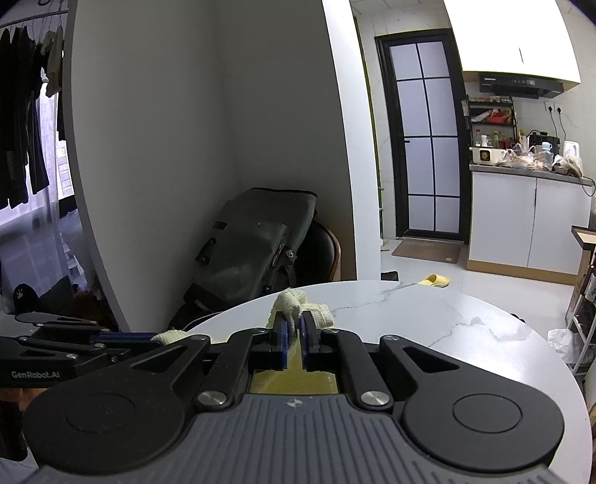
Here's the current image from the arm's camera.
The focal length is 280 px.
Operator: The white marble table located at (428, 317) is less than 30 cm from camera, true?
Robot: no
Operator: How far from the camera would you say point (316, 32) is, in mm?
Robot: Point (316, 32) sits about 661 mm away.
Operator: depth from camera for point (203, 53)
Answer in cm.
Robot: I'd estimate 81 cm.
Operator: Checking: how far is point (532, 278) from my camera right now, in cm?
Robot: I'd estimate 145 cm.
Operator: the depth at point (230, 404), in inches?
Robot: Approximately 2 in.
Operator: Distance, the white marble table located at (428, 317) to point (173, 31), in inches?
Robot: I'd say 45 in.
